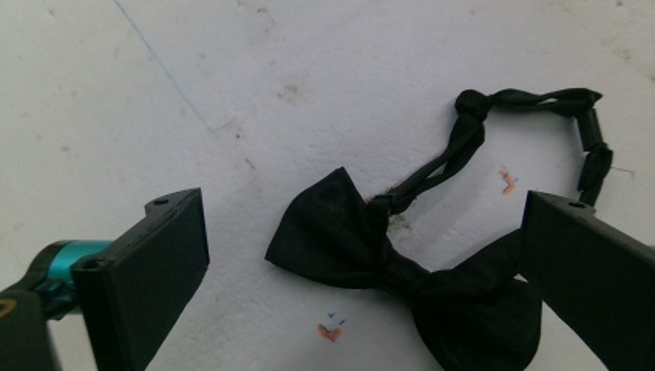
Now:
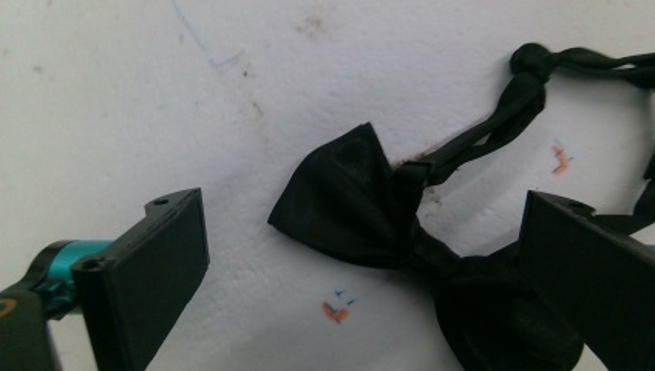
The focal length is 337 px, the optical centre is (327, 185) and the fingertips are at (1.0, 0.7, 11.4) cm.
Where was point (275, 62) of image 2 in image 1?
[262, 124]
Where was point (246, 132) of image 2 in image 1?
[242, 184]
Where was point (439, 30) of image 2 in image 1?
[395, 85]
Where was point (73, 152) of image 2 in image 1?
[96, 215]
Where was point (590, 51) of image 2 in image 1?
[519, 91]
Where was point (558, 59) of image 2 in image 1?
[492, 100]
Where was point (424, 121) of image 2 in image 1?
[389, 160]
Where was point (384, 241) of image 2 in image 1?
[363, 264]
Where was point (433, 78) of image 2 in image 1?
[393, 124]
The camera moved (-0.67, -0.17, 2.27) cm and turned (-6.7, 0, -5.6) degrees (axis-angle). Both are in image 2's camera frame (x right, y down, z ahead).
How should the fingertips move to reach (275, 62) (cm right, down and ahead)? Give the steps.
Match in image 1: (262, 124)
Lens distortion: small
Corrected for the turn = (262, 124) rotated by (6.7, 0, 5.6) degrees = (268, 76)
Parallax in y = 76 - 62 = 14 px
Pixels from centre = 76 - 185 = -109 px
Depth = (focal length * move down - pixels from centre * move ahead) / parallax = (337 * (-0.17) - (-109) * 2.27) / 14 = (-57.29 - (-247.43)) / 14 = 190.14 / 14 = 13.6 cm
Right of the camera = (x - centre x) * depth / focal length = (275 - 327) * 13.6 / 337 = -2.1 cm
Down from the camera = (y - centre y) * depth / focal length = (62 - 185) * 13.6 / 337 = -5.0 cm
From the fingertips = (right, down, depth) - fingertips = (-2.1, -5.0, 13.6) - (1.0, 0.7, 11.4) = (-3.1, -5.7, 2.2) cm
Is that point where the fingertips would close? no
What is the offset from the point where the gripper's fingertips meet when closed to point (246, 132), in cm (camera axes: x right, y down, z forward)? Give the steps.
Match in image 1: (242, 184)
Lens distortion: small
Corrected for the turn = (242, 184) rotated by (6.7, 0, 5.6) degrees = (244, 136)
Parallax in y = 136 - 132 = 4 px, too small to triangulate
Estimated depth ≈ 12.9 cm
Right of the camera = (x - centre x) * depth / focal length = (246 - 327) * 12.9 / 337 = -3.1 cm
Down from the camera = (y - centre y) * depth / focal length = (132 - 185) * 12.9 / 337 = -2.0 cm
From the fingertips = (right, down, depth) - fingertips = (-3.1, -2.0, 12.9) - (1.0, 0.7, 11.4) = (-4.1, -2.7, 1.5) cm
Is that point where the fingertips would close? no
